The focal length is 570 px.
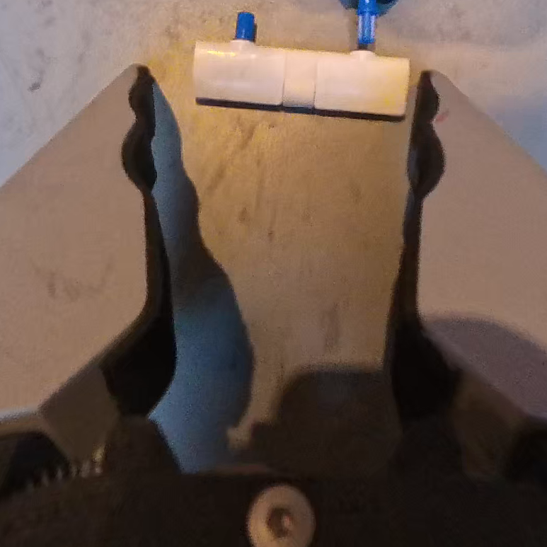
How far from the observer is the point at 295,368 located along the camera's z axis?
15.1 centimetres

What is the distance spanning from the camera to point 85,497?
59 millimetres

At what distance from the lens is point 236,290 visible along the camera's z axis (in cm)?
15.0

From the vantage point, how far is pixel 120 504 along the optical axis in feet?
0.191

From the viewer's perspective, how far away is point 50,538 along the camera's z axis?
0.186ft

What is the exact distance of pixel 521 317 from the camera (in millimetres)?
76

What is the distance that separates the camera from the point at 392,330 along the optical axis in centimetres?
15.0

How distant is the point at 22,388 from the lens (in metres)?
0.071

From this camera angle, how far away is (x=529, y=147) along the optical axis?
5.73 inches
